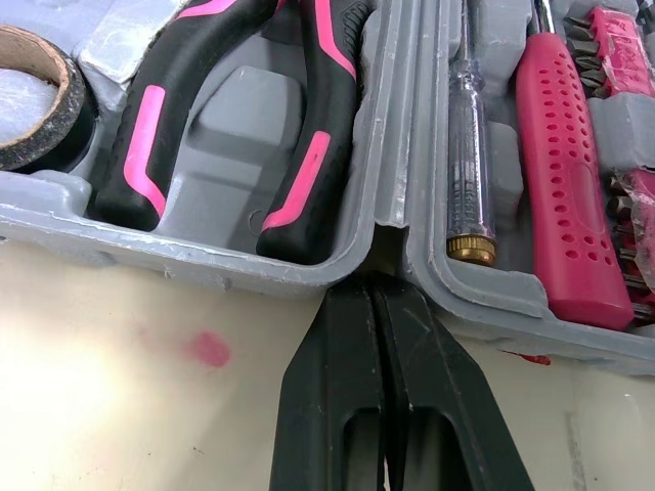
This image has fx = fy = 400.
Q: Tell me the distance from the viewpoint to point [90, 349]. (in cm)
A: Measured from the camera, point [90, 349] is 9.1cm away.
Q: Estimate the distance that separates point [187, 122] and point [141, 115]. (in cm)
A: As the crow flies, point [187, 122] to point [141, 115] is 1.5cm.
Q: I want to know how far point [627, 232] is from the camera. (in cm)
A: The camera's distance to point [627, 232] comes out to 10.5cm.
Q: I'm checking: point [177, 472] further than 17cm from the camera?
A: Nope
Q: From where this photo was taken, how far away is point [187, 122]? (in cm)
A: Seen from the camera, point [187, 122] lies at a depth of 9.9cm.
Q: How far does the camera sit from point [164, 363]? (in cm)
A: The distance from the camera to point [164, 363] is 9.3cm.
